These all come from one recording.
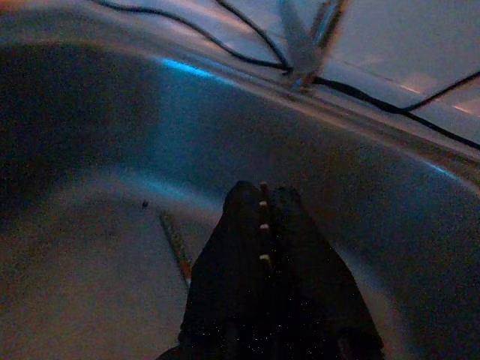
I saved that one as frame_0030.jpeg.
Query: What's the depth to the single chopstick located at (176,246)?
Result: 322 mm
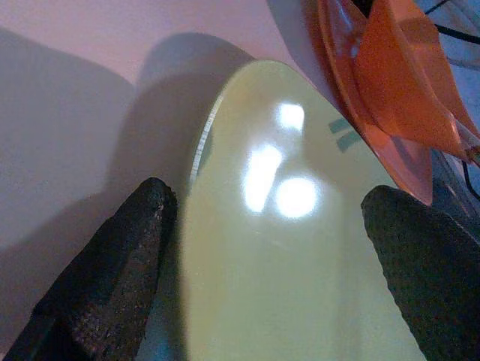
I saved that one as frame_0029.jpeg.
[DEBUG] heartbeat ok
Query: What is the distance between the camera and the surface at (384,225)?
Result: 91 mm
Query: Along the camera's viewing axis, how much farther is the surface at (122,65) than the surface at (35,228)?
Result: 31 mm
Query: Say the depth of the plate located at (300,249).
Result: 149 mm
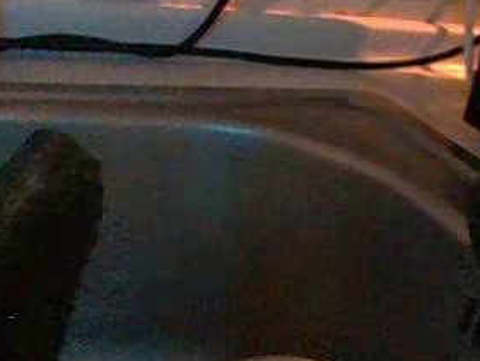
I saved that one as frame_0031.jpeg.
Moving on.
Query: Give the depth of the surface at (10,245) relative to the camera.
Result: 73 mm
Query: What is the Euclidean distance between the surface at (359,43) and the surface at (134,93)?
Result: 186 mm
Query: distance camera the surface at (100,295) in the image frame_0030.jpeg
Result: 260 mm
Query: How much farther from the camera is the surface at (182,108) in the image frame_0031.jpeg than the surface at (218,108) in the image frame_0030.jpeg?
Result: 72 mm
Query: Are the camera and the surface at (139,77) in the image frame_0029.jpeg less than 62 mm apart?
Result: nope
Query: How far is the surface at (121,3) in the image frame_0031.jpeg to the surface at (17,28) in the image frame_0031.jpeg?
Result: 66 mm
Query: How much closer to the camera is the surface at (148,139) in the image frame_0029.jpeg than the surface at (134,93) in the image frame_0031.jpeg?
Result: 271 mm
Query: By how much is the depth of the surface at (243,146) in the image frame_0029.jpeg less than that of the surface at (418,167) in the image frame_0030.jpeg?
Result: 166 mm
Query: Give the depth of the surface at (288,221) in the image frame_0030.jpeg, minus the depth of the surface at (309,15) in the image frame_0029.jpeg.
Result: -160 mm
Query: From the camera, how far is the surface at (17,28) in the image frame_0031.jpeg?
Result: 407 mm
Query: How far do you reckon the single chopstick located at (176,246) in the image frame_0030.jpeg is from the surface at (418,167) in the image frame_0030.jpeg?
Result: 262 mm
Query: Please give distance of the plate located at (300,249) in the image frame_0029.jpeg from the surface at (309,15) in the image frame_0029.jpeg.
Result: 184 mm
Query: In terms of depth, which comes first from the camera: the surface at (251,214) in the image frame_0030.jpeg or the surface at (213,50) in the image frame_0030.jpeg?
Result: the surface at (251,214) in the image frame_0030.jpeg
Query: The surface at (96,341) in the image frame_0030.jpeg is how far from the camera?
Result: 234 mm
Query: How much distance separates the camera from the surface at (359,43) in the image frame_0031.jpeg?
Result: 486 mm
